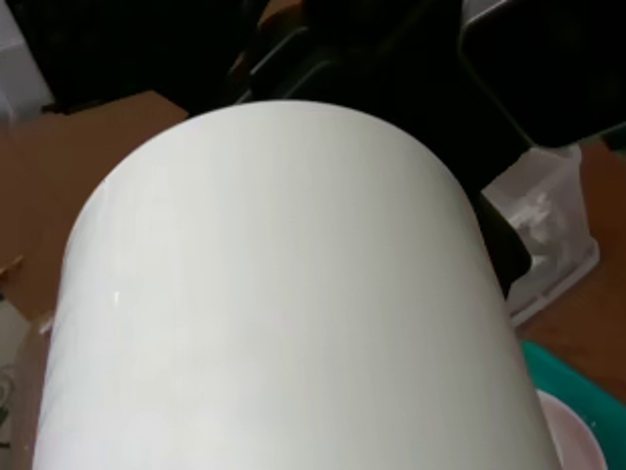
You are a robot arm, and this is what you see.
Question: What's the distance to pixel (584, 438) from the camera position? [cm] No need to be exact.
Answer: 43 centimetres

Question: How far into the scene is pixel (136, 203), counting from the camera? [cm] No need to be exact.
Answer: 9 centimetres

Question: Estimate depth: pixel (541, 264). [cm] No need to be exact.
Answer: 58 centimetres

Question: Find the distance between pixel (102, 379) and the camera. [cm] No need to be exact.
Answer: 7 centimetres

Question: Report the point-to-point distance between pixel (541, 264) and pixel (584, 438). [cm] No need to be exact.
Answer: 19 centimetres

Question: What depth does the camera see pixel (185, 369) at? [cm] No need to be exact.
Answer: 7 centimetres

